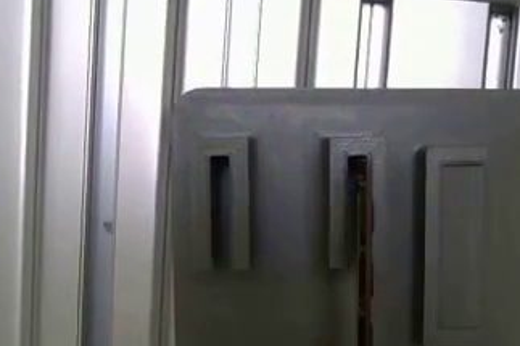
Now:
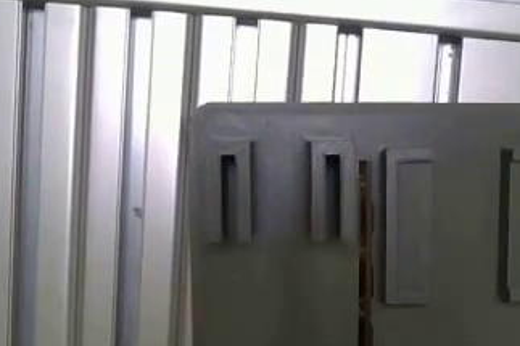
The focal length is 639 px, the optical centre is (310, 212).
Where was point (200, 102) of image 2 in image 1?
[186, 86]
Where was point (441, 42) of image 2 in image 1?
[492, 12]
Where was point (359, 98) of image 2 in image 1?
[389, 82]
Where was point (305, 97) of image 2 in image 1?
[319, 80]
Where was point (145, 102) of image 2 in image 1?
[117, 87]
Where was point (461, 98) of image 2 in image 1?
[516, 83]
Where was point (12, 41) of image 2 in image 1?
out of view
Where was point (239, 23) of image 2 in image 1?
out of view
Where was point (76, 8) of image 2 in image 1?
out of view
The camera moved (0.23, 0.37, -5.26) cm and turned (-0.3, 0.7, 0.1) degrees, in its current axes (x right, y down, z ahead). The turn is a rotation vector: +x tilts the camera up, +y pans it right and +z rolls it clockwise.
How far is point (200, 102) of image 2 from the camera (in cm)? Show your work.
Match in image 1: (186, 86)
Lens distortion: small
With the camera's turn undone = (186, 86) rotated by (0.3, -0.7, -0.1) degrees = (178, 82)
Disparity in x = 178 - 200 = -22 px
Pixels from centre = 178 - 310 = -132 px
Depth = (focal length * move right - pixels from centre * move ahead) / disparity = (639 * 0.23 - (-132) * (-5.26)) / (-22) = (146.97 - 694.32) / (-22) = -547.35 / (-22) = 24.9 cm
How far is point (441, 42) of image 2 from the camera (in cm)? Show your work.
Match in image 1: (492, 12)
Lens distortion: small
With the camera's turn undone = (492, 12) rotated by (0.3, -0.7, -0.1) degrees = (484, 9)
Disparity in x = 484 - 441 = 43 px
Pixels from centre = 484 - 310 = 174 px
Depth = (focal length * move right - pixels from centre * move ahead) / disparity = (639 * 0.23 - 174 * (-5.26)) / 43 = (146.97 - (-915.24)) / 43 = 1062.21 / 43 = 24.7 cm
